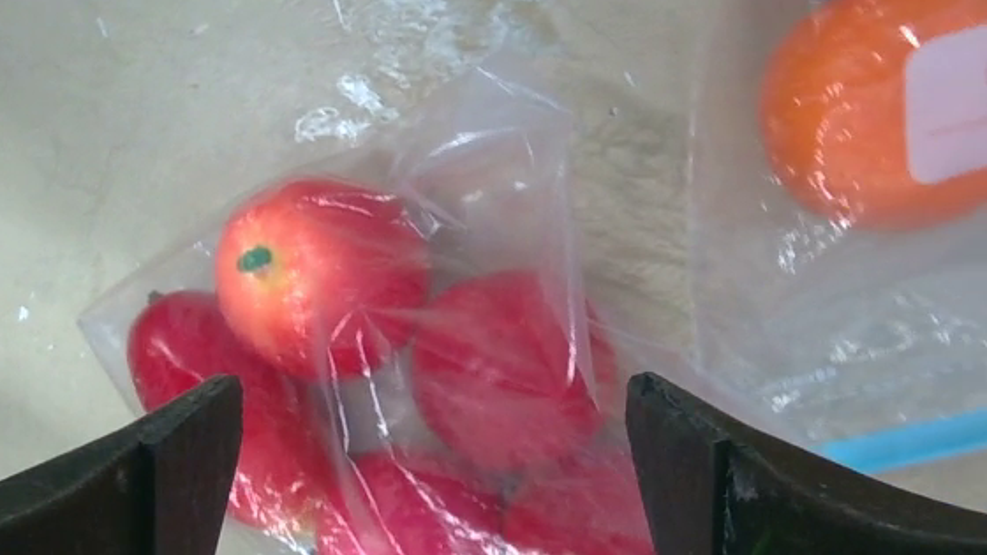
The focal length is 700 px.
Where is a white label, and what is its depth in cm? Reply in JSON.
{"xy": [949, 67], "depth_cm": 18.0}
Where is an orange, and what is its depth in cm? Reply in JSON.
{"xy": [832, 106], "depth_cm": 19.3}
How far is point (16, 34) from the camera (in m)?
0.326
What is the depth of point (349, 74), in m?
0.289
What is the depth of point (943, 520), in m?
0.072
